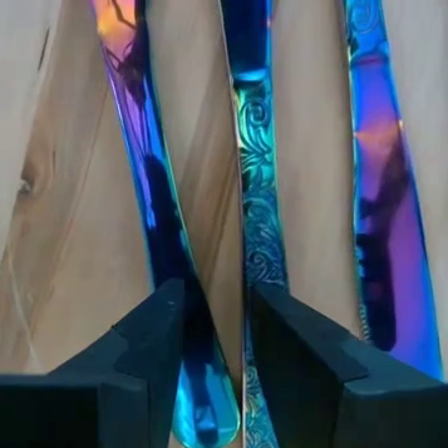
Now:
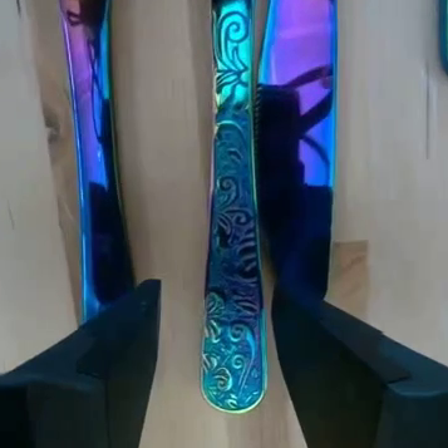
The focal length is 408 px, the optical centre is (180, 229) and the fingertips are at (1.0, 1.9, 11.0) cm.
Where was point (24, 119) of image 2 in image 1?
[3, 166]
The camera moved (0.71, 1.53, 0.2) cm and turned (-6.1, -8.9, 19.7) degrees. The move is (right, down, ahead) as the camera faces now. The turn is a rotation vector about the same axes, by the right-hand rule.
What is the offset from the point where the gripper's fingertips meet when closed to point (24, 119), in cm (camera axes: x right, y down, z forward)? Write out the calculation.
In image 1: (3, 166)
Lens distortion: small
Corrected for the turn = (3, 166) rotated by (6.1, 8.9, -19.7) degrees = (54, 177)
Parallax in y = 177 - 119 = 58 px
Pixels from centre = 177 - 229 = -52 px
Depth = (focal length * move down - pixels from centre * move ahead) / parallax = (408 * 1.53 - (-52) * 0.2) / 58 = (624.24 - (-10.4)) / 58 = 634.64 / 58 = 10.9 cm
Right of the camera = (x - centre x) * depth / focal length = (24 - 180) * 10.9 / 408 = -4.2 cm
Down from the camera = (y - centre y) * depth / focal length = (119 - 229) * 10.9 / 408 = -2.9 cm
From the fingertips = (right, down, depth) - fingertips = (-4.2, -2.9, 10.9) - (1.0, 1.9, 11.0) = (-5.2, -4.8, -0.1) cm
Between the fingers? no
